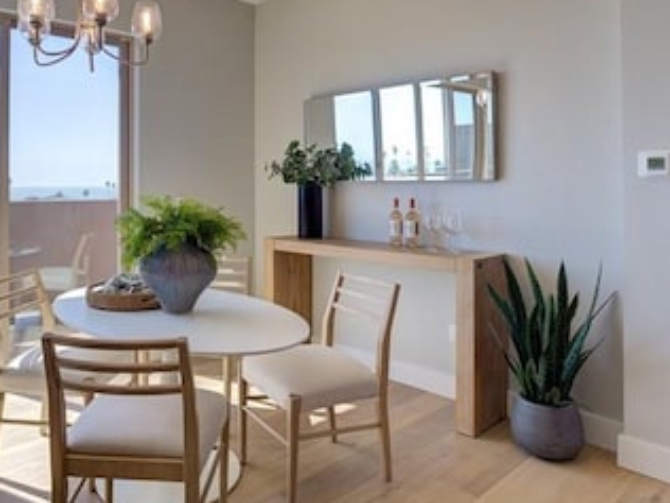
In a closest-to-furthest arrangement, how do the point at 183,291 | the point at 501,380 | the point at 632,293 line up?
the point at 183,291, the point at 632,293, the point at 501,380

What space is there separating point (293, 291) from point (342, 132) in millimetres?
1172

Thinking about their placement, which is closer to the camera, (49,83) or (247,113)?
(49,83)

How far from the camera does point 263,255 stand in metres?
4.10

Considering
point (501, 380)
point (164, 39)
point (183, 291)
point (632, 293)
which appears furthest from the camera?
point (164, 39)

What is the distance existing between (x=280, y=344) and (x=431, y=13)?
2.32m

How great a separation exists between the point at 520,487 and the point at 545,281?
1.00 metres

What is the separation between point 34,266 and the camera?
329 centimetres

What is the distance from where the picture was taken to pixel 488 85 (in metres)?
3.04

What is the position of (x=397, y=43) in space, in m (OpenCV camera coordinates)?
(0.38, -1.33, 3.44)

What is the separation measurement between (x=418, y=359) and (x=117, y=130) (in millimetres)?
2503

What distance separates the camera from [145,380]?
2788 millimetres

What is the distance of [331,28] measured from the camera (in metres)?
3.78

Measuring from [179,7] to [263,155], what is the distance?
1.30 m

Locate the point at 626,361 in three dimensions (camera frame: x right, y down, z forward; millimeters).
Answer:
(1251, 457, 2698)

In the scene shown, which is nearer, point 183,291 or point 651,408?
point 183,291

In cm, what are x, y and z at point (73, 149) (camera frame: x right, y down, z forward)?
(-175, -68, 341)

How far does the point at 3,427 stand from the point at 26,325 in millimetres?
762

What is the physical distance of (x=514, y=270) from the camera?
3.10m

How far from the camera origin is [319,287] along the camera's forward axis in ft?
13.5

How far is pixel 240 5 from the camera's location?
414 centimetres

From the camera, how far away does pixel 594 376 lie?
293 cm

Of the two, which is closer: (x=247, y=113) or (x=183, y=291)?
(x=183, y=291)
